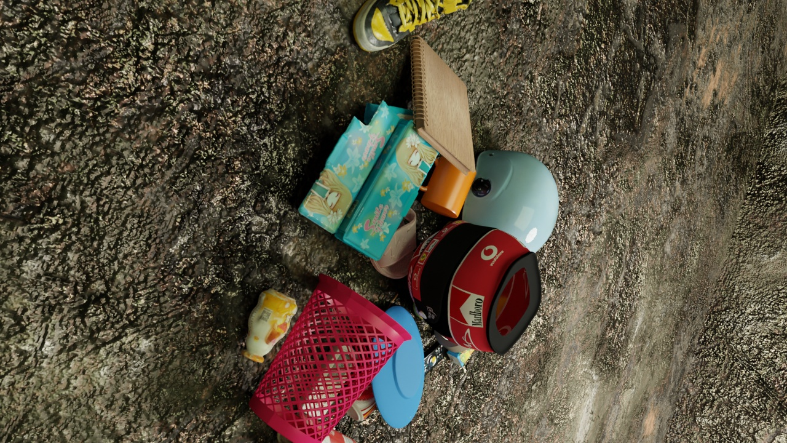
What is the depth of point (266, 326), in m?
0.84
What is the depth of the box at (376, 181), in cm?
90.9
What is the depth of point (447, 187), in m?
1.05
